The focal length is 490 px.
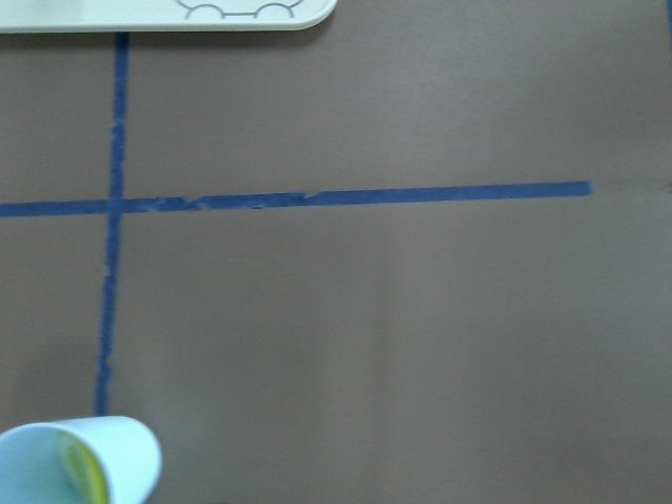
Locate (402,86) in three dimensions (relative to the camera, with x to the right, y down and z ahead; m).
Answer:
(0.046, -0.115, 0.341)

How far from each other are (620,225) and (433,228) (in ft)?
0.407

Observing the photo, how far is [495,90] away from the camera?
0.339m

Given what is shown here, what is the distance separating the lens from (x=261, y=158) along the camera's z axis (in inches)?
13.20

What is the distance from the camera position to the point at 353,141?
33.6cm

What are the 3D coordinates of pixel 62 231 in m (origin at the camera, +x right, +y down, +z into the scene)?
(-0.187, -0.013, 0.330)

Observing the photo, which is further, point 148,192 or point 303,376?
point 148,192

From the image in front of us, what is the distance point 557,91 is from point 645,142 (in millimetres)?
68

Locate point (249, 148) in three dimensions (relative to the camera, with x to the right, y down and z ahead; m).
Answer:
(-0.061, -0.071, 0.336)

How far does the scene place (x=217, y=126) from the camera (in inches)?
13.36

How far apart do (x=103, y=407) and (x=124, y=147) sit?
0.574 feet

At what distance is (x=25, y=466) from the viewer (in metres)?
0.261

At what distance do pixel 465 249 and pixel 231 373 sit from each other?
0.569 feet

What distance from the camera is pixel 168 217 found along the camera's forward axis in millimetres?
330

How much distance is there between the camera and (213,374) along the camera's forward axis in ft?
1.029

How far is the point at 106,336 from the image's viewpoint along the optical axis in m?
0.319

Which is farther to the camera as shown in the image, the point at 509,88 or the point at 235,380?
the point at 509,88

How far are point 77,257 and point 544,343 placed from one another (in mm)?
314

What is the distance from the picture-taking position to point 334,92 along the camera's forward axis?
342 mm

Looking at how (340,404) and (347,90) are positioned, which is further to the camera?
(347,90)
